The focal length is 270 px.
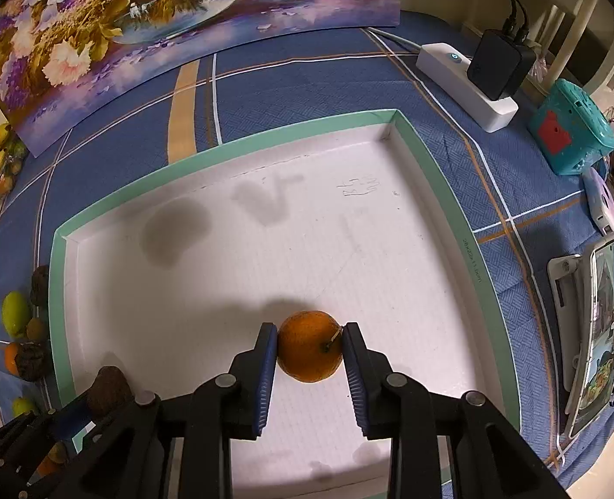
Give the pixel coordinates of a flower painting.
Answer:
[134,29]

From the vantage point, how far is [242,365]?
0.085 m

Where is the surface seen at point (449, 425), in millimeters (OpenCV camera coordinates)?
(43, 52, 59)

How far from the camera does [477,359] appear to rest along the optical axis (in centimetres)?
13.1

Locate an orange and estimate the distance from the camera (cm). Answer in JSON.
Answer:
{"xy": [310, 348], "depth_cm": 11.5}

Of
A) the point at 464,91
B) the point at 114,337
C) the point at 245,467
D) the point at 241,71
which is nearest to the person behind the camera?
the point at 245,467

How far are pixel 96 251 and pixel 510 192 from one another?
0.340 m

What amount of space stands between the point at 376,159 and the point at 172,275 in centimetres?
16.1

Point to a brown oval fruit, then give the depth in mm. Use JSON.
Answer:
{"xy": [110, 390], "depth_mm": 116}

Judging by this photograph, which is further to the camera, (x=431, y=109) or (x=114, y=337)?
(x=431, y=109)

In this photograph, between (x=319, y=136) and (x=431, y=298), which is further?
(x=319, y=136)

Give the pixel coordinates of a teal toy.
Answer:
(573, 129)

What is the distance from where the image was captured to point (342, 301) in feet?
0.488

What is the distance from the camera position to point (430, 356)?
135 millimetres

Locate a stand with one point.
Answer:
(567,302)

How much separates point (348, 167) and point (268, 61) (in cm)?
16.3

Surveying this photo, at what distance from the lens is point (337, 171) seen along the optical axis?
177 millimetres

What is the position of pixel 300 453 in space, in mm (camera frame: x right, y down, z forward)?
(-3, 117, 121)

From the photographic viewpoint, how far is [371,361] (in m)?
0.086

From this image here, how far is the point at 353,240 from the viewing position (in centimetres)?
16.0

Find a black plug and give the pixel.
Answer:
[499, 65]

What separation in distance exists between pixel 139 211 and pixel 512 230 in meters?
0.285

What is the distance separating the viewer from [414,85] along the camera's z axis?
0.691 feet
